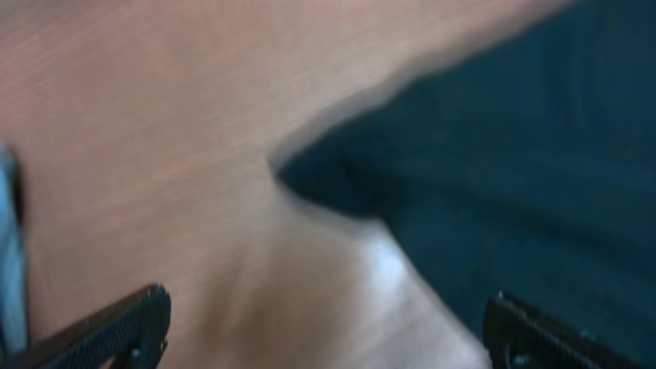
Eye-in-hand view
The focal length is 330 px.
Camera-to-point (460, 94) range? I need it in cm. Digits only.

21.1

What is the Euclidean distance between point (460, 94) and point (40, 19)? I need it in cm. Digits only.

30.4

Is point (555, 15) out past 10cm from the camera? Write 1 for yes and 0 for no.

1

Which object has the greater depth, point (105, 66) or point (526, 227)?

point (105, 66)

